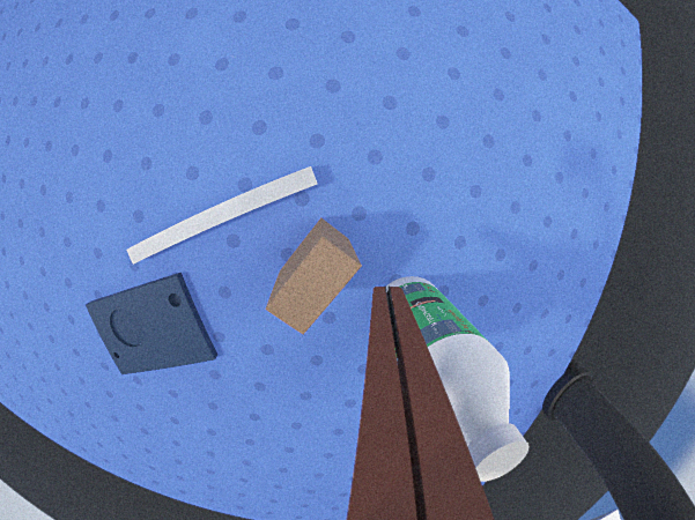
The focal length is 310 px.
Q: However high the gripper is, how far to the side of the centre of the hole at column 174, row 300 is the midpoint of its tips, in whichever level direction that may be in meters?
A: 0.174
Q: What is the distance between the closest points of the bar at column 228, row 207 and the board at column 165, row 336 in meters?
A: 0.023
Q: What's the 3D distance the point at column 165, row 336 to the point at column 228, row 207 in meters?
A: 0.148
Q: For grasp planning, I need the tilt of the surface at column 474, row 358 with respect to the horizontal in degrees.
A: 60
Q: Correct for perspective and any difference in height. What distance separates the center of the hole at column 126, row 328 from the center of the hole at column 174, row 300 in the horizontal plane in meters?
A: 0.076
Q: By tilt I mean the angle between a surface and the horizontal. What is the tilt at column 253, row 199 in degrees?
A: 0
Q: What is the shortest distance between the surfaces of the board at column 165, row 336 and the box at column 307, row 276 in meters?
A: 0.090
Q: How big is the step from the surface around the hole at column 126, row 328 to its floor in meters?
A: 0.004
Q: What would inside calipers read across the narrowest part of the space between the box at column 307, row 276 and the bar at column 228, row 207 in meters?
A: 0.027
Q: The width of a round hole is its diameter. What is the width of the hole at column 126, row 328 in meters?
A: 0.045
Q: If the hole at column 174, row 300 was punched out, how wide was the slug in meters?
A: 0.014
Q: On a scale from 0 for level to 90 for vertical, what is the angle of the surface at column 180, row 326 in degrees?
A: 0
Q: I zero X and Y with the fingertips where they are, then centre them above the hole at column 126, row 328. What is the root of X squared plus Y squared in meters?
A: 0.249
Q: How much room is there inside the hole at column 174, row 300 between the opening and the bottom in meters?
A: 0.006
